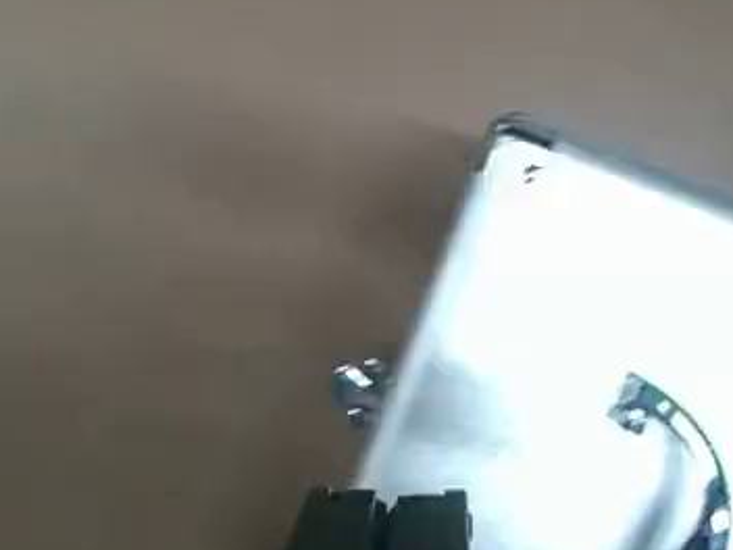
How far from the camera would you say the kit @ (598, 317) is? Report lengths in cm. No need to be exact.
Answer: 29 cm from the camera.
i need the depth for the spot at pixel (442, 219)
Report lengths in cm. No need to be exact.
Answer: Approximately 43 cm.
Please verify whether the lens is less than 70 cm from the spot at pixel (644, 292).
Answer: Yes.
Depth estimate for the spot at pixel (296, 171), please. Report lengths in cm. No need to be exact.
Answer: Approximately 44 cm.
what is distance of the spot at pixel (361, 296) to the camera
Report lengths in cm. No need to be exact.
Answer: 44 cm or so.
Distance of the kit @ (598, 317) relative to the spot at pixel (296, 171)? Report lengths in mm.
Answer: They're about 211 mm apart.
